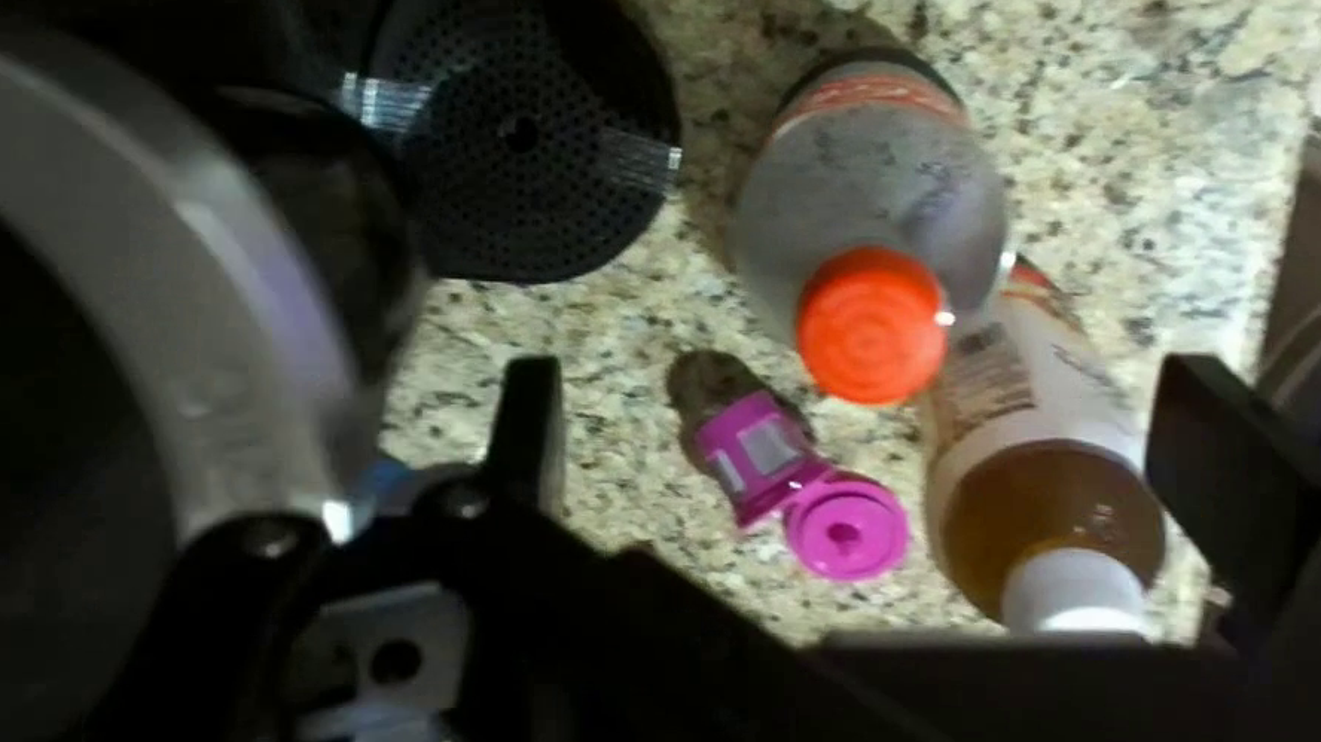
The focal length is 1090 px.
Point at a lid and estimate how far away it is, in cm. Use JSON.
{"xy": [873, 341], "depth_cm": 21.7}
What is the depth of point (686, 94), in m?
0.437
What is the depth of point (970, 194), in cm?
25.9
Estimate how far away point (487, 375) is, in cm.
49.3
